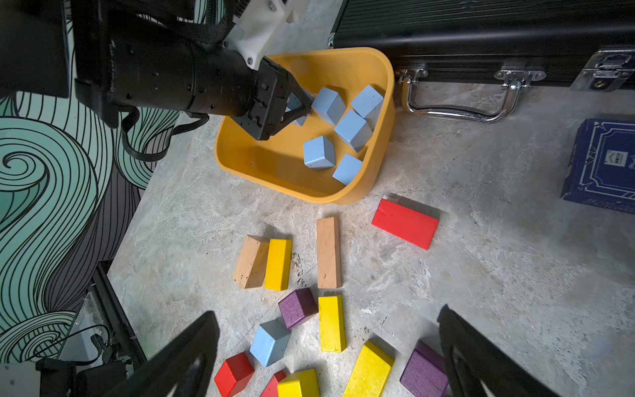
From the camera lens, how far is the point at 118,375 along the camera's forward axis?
1.220 feet

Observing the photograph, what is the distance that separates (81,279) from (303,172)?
2.131 ft

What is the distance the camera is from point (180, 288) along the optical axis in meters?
0.379

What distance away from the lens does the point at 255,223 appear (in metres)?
0.335

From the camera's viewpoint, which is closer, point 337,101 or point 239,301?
point 337,101

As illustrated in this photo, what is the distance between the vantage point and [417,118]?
10.24 inches

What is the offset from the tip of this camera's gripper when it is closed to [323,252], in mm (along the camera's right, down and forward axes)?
(1, 11, 164)

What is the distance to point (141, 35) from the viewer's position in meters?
0.144

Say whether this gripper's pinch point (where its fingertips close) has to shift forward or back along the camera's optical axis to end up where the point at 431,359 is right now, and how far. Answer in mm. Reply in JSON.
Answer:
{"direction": "forward", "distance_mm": 89}

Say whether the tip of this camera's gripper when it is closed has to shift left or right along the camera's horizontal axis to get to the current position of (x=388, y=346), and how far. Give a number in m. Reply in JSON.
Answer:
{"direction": "right", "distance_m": 0.065}

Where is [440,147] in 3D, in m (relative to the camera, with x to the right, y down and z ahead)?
(0.128, -0.049, 0.241)

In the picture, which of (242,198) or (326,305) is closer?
(326,305)

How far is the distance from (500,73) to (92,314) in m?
0.822

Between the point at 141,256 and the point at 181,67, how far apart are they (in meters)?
0.448

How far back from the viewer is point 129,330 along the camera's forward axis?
16.59 inches

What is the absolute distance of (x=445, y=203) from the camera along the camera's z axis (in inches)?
8.93

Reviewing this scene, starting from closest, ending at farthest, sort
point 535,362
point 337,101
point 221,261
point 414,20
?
1. point 535,362
2. point 414,20
3. point 337,101
4. point 221,261

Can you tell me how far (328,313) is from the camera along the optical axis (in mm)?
243

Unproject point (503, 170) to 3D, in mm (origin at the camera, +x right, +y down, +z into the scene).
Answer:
(171, -23, 211)

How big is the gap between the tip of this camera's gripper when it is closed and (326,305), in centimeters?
16.3

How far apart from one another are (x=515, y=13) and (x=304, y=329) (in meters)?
0.343

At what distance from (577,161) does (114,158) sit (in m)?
0.779

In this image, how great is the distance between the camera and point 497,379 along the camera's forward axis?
0.208 feet

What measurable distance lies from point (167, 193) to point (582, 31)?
60.3cm

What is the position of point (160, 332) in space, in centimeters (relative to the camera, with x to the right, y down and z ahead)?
(-27.4, 21.5, 37.6)

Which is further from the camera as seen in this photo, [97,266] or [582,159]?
[97,266]

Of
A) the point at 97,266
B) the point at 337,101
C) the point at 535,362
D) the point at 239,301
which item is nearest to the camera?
the point at 535,362
